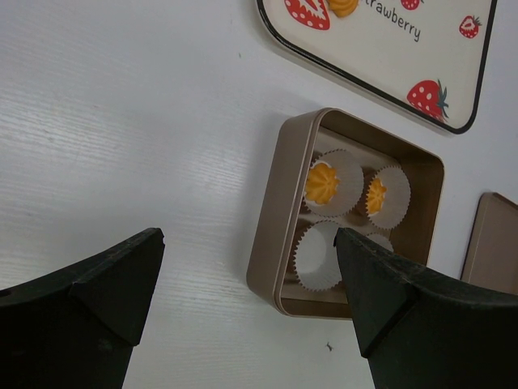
A gripper heading camera-left to come level with the paper cup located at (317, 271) halts here. Which error is this, stopped short or overshot?
=> overshot
To get the paper cup closer to the gripper, should someone slide it left or right in the camera image?
=> left
